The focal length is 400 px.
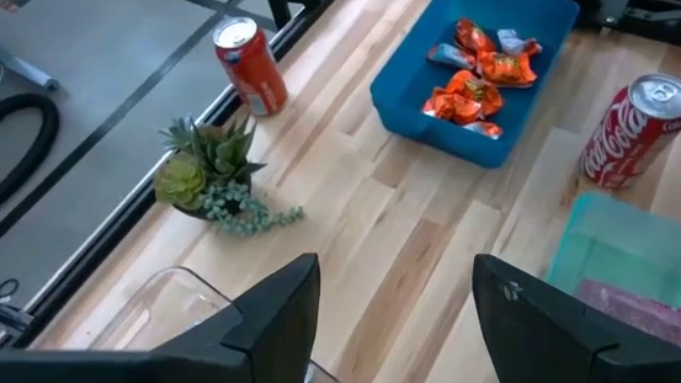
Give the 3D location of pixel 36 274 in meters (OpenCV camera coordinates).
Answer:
(-1.130, 0.308, 1.532)

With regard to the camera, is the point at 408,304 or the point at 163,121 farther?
the point at 163,121

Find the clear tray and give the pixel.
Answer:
(171, 307)

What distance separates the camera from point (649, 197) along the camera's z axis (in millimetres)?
429

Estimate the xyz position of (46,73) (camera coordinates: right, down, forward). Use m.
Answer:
(-1.499, -0.602, 2.135)

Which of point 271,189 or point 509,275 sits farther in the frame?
point 271,189

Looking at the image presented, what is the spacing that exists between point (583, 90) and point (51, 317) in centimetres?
72.4

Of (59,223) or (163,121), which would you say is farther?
(163,121)

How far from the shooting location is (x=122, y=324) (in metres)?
0.467

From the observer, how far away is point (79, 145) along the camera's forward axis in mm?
1836

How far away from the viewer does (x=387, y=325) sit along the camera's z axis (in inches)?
16.29

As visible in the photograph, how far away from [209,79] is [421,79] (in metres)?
1.573

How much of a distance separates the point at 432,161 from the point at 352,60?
0.725 ft

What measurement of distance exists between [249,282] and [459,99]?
346mm

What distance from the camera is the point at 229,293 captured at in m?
0.463

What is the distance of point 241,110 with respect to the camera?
1.962 feet

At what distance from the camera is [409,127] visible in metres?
0.500

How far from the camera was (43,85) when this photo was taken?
201.9cm
